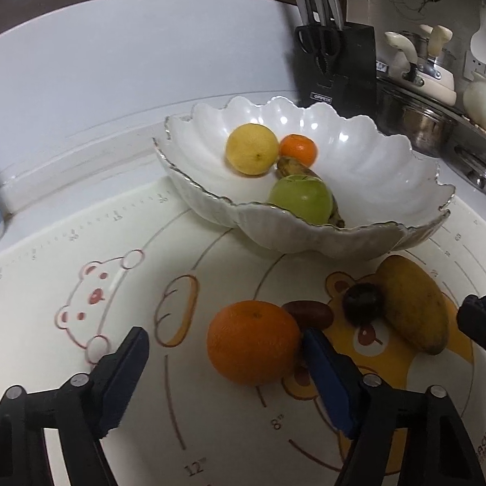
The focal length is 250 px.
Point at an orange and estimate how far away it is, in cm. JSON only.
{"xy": [254, 337], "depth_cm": 10.7}
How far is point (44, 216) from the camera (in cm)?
24.2
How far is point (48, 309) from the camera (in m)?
0.160
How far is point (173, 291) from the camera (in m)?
0.173
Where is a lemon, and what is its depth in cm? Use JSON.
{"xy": [251, 146], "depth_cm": 21.7}
